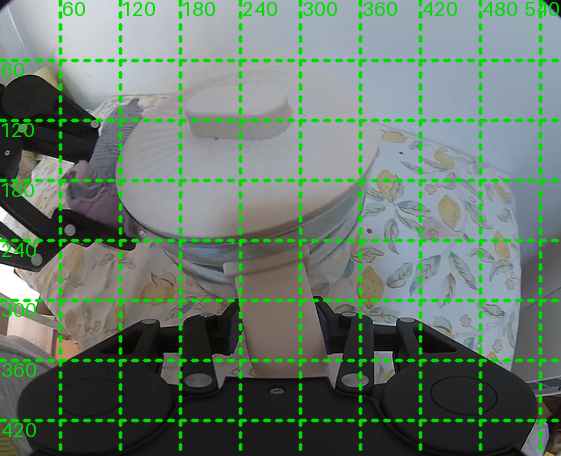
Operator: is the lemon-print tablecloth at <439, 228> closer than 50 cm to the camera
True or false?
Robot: true
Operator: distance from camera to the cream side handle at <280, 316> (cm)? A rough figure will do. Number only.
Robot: 11
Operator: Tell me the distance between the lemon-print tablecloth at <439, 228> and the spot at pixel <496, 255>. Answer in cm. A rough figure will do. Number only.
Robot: 9
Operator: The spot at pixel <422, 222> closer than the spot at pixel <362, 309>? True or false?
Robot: false
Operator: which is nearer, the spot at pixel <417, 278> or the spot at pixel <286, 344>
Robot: spot at pixel <286, 344>
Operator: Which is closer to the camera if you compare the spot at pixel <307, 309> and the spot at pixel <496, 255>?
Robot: spot at pixel <307, 309>
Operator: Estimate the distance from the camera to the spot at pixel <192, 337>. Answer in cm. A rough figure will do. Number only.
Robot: 8
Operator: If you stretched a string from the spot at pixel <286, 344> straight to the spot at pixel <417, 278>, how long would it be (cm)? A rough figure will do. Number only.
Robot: 19
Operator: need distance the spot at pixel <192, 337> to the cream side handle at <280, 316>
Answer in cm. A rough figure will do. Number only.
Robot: 5
